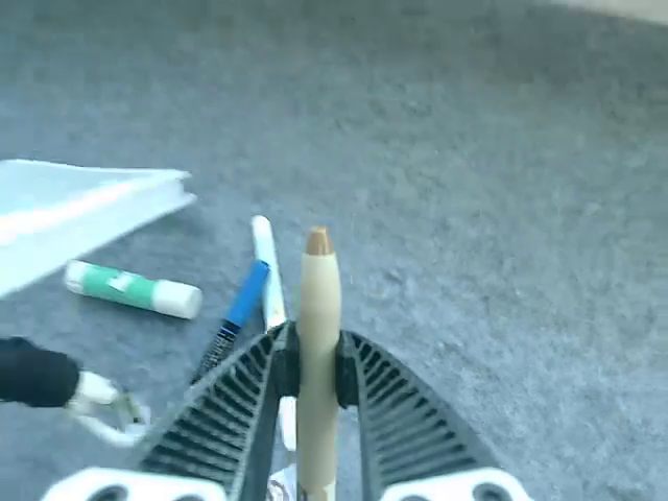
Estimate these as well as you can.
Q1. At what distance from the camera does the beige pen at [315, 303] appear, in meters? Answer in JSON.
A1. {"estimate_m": 0.121}

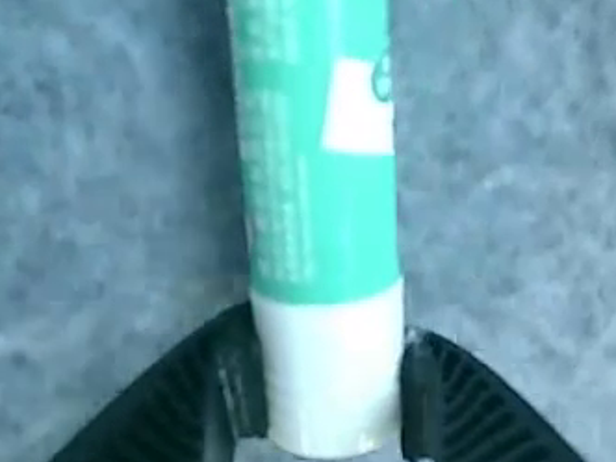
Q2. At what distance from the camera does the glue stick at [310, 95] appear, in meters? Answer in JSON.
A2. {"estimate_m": 0.096}

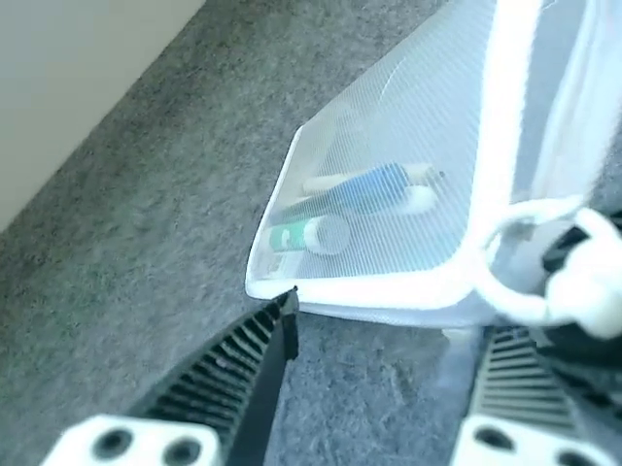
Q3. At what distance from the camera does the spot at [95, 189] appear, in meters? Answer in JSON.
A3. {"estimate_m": 0.416}

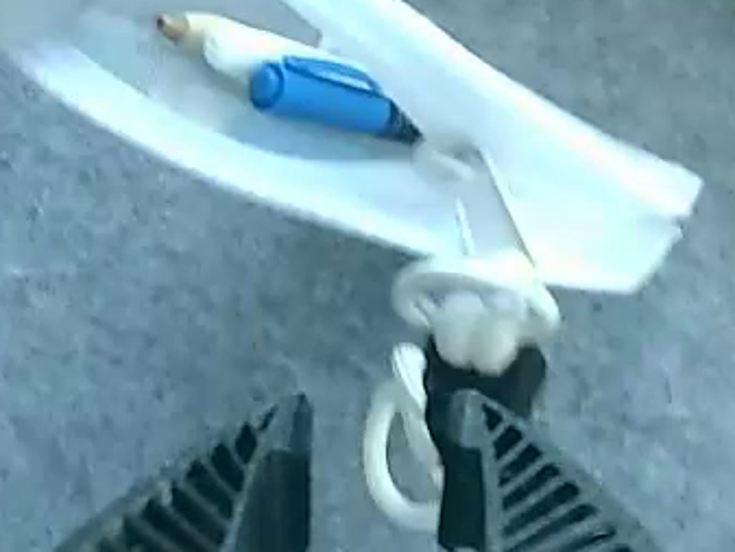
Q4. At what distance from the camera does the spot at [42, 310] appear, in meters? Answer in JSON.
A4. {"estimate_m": 0.321}

